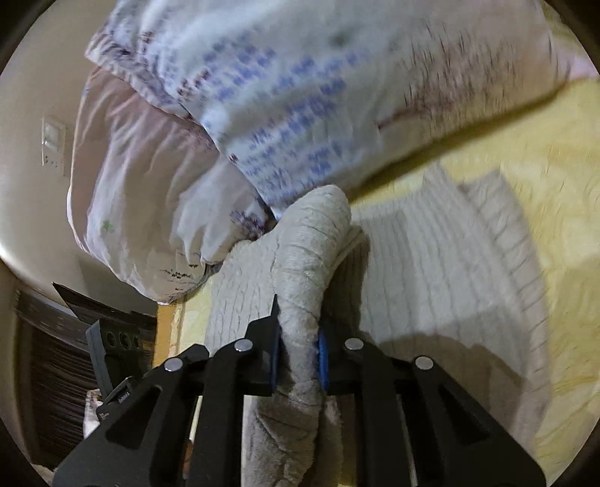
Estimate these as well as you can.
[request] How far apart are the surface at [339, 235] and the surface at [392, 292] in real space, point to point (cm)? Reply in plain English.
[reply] Measured point to point, the surface at [339, 235] and the surface at [392, 292] are 4.8 cm apart.
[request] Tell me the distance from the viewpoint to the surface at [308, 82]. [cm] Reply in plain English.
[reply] The surface at [308, 82] appears at a camera distance of 12.2 cm.
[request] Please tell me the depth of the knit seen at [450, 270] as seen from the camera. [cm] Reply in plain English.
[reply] From the lens, the knit seen at [450, 270] is about 11.0 cm away.
